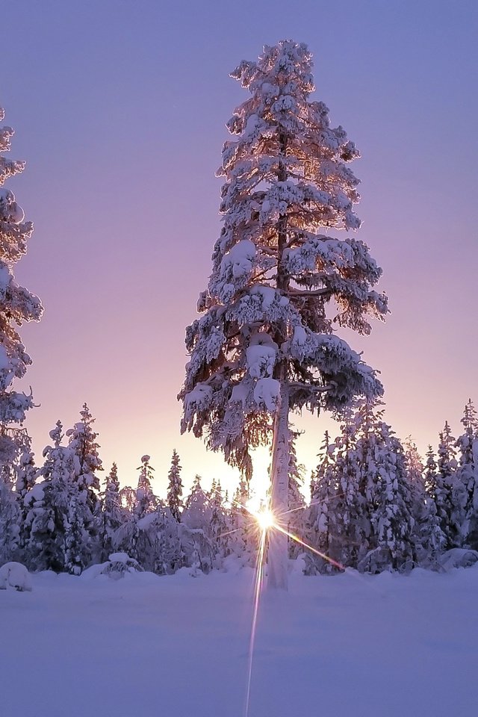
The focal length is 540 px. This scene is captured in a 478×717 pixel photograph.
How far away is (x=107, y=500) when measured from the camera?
124ft

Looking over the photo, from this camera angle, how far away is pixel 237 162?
16.0m

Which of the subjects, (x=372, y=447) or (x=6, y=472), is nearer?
(x=6, y=472)

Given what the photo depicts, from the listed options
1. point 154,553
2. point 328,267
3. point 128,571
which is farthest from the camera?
point 154,553

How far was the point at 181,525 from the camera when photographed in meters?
27.5

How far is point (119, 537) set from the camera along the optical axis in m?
29.4

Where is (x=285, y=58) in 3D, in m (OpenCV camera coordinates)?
(1.31, -8.43, 15.16)

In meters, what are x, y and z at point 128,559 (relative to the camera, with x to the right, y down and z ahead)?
(-4.48, 8.18, 21.91)

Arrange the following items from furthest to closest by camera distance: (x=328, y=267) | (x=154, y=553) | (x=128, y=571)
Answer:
1. (x=154, y=553)
2. (x=128, y=571)
3. (x=328, y=267)

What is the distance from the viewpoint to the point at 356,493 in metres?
33.7

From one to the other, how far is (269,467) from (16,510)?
8715 millimetres

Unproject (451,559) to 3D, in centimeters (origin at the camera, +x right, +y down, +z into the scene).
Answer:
(1216, 1147, 3084)

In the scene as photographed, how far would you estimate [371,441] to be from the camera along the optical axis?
33.9 meters

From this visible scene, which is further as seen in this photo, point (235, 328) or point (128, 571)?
point (128, 571)

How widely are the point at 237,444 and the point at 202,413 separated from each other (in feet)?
4.70

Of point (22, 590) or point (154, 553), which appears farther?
point (154, 553)

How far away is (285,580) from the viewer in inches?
512

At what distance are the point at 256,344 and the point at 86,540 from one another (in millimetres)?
22920

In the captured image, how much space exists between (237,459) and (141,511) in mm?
24768

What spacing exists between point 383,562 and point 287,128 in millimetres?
25761

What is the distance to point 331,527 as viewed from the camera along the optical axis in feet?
111

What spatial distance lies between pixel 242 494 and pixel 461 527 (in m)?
35.2

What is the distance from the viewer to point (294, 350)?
13.6 metres
